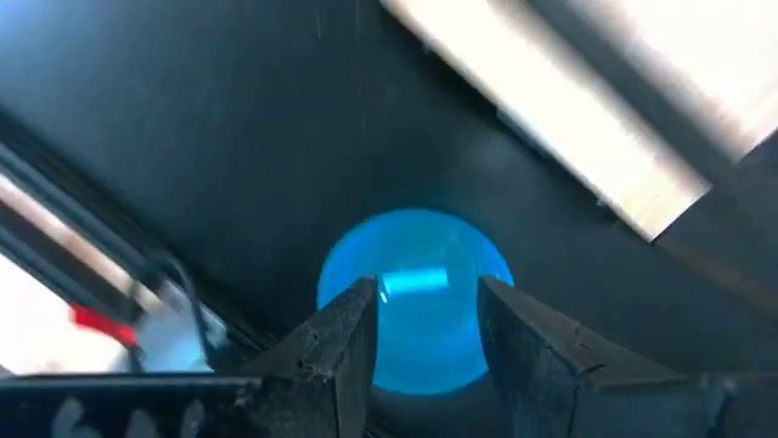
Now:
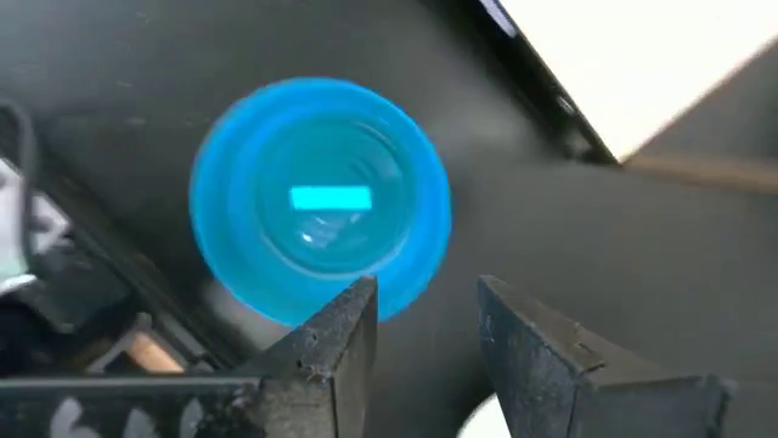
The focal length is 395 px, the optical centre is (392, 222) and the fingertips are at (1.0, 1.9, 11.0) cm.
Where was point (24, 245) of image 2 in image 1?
[205, 343]
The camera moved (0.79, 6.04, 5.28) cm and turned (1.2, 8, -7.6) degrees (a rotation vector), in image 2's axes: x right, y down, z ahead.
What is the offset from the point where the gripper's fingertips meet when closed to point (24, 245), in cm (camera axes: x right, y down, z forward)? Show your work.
In image 1: (205, 343)
Lens distortion: small
Without the rotation = (205, 343) rotated by (-1.2, -8, 7.6) degrees = (114, 331)
Disparity in x = 114 - 24 = 90 px
Pixels from centre = 114 - 392 = -278 px
Depth = (focal length · move right - pixels from centre · move ahead) / disparity = (395 · 0.79 - (-278) · 5.28) / 90 = (312.05 - (-1467.84)) / 90 = 1779.89 / 90 = 19.8 cm
Right of the camera ≈ -18.7 cm
Down from the camera ≈ 1.1 cm
Offset = (right, down, depth) - fingertips = (-18.7, 1.1, 19.8) - (1.0, 1.9, 11.0) = (-19.7, -0.8, 8.8) cm
Is that point where the fingertips would close? no
